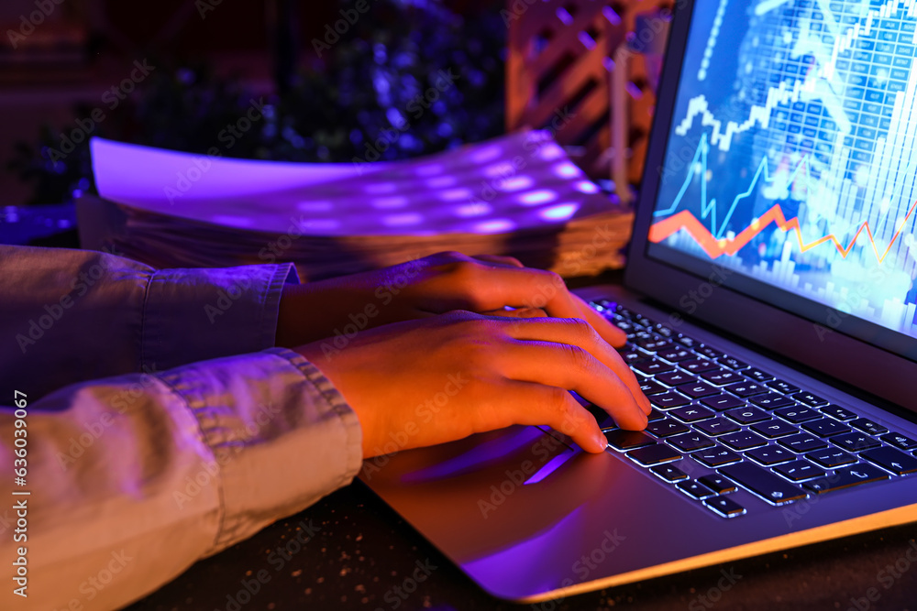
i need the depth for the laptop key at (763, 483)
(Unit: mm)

417 mm.

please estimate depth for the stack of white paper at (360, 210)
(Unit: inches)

27.3 in.

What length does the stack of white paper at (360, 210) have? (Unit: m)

0.318 m.

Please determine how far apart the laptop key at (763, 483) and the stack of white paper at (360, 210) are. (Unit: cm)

34.5 cm.

